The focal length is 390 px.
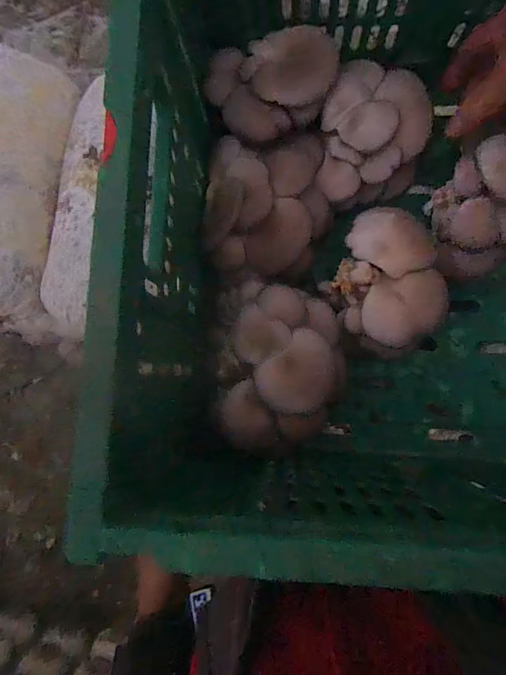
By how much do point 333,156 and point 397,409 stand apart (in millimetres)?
241

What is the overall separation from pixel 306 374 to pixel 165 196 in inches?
6.04

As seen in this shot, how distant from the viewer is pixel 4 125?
1.485ft

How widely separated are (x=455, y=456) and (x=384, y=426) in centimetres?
6.9

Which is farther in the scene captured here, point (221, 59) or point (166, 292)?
point (221, 59)

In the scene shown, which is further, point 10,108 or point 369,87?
point 10,108

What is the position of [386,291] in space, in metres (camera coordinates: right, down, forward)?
(0.107, -0.037, 0.312)

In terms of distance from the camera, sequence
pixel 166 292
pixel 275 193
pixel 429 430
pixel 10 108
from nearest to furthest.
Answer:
pixel 166 292 < pixel 275 193 < pixel 429 430 < pixel 10 108

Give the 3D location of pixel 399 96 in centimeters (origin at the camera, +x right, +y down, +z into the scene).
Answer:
(12.7, -20.9, 34.0)

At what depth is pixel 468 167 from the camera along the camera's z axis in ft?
0.966

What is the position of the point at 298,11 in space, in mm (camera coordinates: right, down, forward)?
(37, -266, 320)

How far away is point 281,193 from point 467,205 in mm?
146

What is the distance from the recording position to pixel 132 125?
0.193m

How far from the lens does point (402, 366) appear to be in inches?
14.75

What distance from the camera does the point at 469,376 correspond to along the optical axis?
37.5 centimetres

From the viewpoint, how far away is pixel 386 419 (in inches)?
14.79

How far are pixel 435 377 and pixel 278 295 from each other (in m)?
0.191

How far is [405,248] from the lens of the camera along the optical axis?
317mm

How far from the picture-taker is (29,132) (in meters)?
0.455

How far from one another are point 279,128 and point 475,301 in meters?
0.244

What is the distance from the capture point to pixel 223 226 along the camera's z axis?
12.82 inches

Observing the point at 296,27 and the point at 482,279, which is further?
the point at 482,279

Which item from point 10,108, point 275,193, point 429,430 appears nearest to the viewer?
point 275,193
